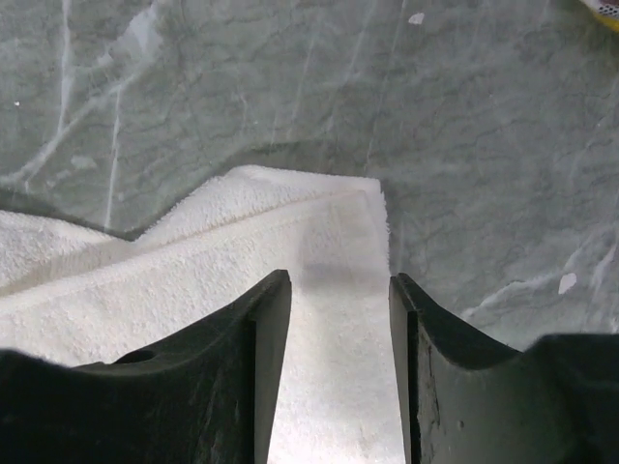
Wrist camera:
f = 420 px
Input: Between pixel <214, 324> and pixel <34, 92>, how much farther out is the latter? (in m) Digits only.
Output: 0.071
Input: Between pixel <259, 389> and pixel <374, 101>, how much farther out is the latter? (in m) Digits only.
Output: 0.064
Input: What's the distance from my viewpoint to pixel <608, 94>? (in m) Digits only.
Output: 0.158
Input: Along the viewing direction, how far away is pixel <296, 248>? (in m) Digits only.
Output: 0.176
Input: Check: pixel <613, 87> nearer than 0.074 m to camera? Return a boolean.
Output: False
